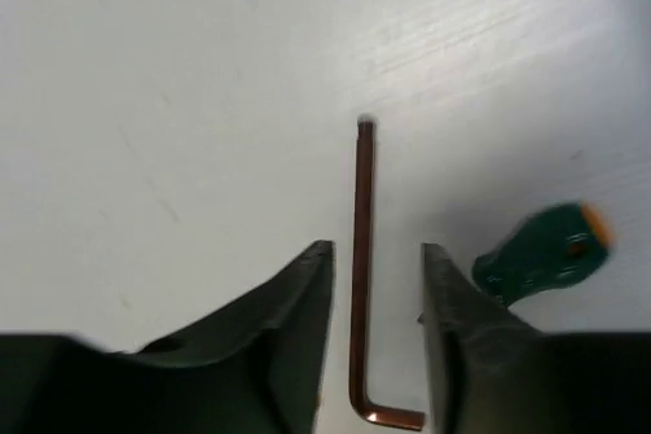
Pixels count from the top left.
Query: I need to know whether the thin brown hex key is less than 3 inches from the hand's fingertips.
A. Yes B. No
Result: B. No
